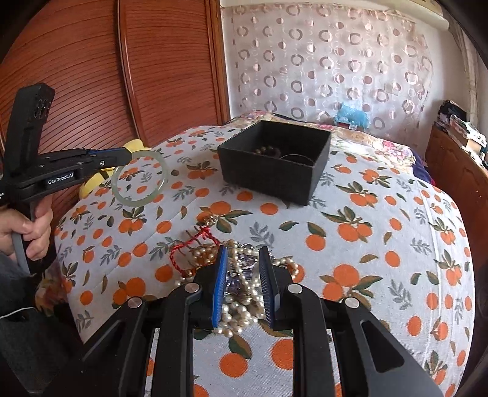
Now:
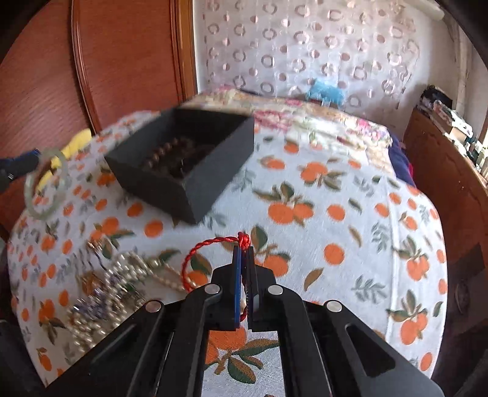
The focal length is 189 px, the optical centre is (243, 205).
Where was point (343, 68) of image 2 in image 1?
[366, 91]
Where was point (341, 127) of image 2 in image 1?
[370, 149]
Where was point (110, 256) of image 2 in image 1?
[229, 230]
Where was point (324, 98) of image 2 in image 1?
[351, 122]
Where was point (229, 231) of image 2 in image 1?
[329, 210]
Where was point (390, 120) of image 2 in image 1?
[412, 140]
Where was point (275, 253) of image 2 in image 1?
[362, 223]
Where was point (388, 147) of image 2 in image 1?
[412, 165]
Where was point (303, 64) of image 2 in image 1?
[330, 89]
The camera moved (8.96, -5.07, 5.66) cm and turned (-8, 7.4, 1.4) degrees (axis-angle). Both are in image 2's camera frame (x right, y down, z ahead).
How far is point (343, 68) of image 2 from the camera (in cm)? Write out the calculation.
In image 1: (366, 91)
Lens distortion: too large to triangulate
Depth ≈ 126.9 cm
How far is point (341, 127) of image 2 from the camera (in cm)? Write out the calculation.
In image 1: (370, 149)
Lens distortion: too large to triangulate
Depth ≈ 95.3 cm
